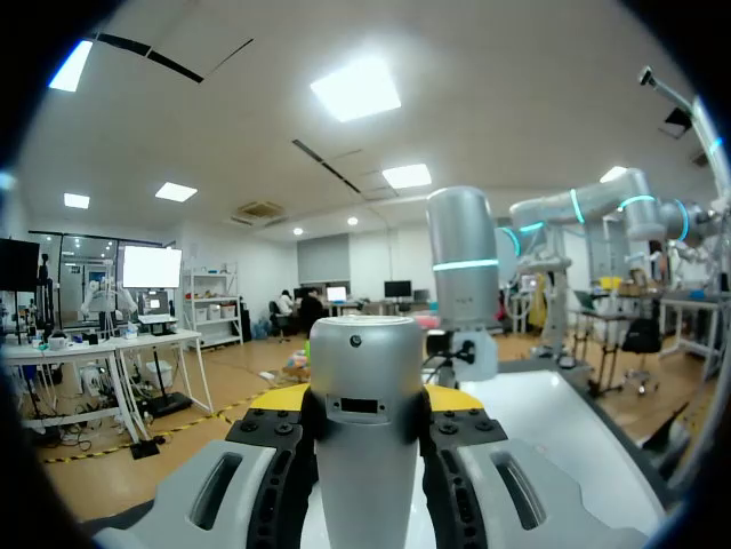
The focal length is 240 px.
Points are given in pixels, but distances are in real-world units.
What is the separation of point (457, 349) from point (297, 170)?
3182 millimetres

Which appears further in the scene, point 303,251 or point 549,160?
point 303,251

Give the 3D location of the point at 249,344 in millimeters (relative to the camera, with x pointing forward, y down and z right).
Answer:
(4352, 1251, -2458)

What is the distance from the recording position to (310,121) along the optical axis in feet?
6.25

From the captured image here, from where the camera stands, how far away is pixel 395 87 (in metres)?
1.52

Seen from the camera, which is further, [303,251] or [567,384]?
[303,251]

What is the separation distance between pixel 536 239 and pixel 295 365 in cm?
252.4

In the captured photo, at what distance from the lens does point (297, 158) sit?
2.54m

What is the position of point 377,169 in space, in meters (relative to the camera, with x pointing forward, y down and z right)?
(3.038, -1.533, 0.085)

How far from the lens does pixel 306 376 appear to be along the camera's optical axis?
2.55m

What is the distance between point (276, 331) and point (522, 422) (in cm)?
546.8

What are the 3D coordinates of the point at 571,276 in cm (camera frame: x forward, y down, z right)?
(368.5, -13.7, 408.2)

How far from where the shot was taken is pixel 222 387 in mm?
2174

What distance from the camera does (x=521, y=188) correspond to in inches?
130.04

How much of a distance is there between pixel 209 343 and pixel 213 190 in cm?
271.1

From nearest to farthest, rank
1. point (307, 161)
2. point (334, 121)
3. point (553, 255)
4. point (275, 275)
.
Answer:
point (553, 255) → point (334, 121) → point (307, 161) → point (275, 275)

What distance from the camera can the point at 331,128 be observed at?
207.1 cm

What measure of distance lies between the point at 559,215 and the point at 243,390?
2897 mm

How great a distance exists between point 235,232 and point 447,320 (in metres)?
5.50

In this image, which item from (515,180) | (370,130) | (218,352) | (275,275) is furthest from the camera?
(275,275)

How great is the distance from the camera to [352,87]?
1.40 metres

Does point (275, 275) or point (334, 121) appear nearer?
point (334, 121)

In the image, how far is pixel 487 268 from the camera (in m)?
0.30
